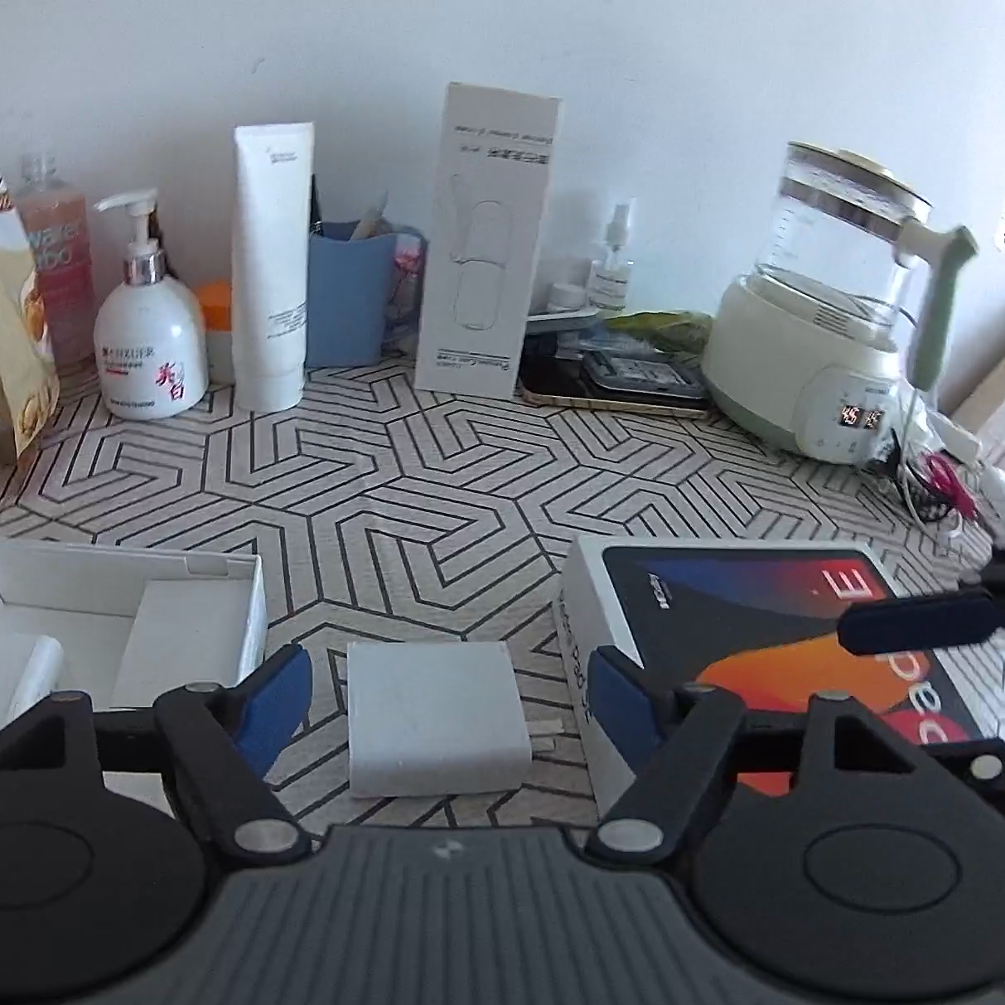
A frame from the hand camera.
Input: Edge to edge, how wide is the white charger at (439, 719)?
Output: About 5.8 cm.
Input: quick check: the open white tray at (90, 612) or the white charger at (439, 719) closer to cam?
Output: The white charger.
Input: Of the two, the tablet box at (752, 630) and the patterned tabletop at (403, 490), which one is farther back?
Output: The patterned tabletop.
